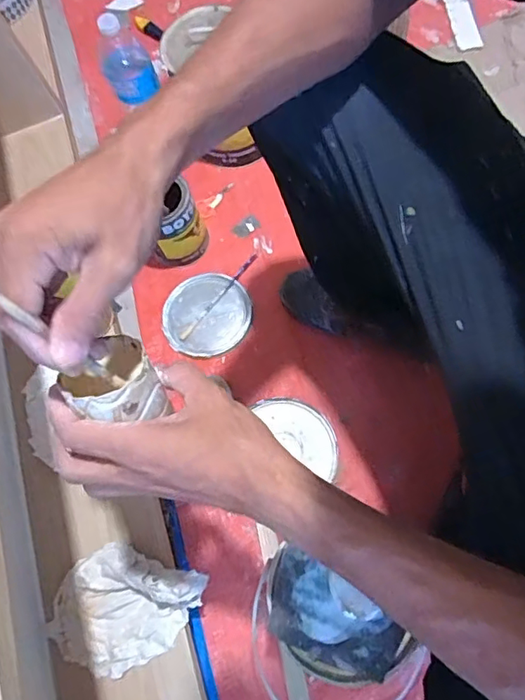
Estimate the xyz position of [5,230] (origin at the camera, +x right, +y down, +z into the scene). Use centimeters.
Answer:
(-13.6, -6.4, 28.4)

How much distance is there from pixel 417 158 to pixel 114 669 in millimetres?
626

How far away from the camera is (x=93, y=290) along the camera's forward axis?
0.29 metres

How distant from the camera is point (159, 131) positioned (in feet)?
1.00

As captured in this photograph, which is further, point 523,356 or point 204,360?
point 204,360

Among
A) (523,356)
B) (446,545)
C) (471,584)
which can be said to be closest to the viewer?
(471,584)

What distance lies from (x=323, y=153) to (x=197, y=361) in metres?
0.48

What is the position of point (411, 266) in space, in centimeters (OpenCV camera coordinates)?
(12.0, -6.7, 40.8)

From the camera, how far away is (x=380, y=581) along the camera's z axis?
287 mm

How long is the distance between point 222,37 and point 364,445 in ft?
1.90

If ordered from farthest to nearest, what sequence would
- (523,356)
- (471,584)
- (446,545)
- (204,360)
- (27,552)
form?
(204,360), (27,552), (523,356), (446,545), (471,584)

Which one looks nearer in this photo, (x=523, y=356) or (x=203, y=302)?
(x=523, y=356)

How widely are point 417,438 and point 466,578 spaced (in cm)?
47.6

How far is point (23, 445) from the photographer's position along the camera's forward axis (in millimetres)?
701

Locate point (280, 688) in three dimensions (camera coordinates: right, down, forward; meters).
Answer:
(0.024, 0.437, 0.668)

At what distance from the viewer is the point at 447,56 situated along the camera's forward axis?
3.286 ft

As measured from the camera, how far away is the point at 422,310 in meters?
0.41

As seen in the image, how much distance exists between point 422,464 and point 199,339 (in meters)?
0.40

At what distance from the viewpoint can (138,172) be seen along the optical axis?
29.9 centimetres

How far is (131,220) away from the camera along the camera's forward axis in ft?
0.96

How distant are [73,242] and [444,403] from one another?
60.9 centimetres

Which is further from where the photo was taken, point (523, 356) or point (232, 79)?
point (523, 356)

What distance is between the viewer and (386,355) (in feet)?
2.57
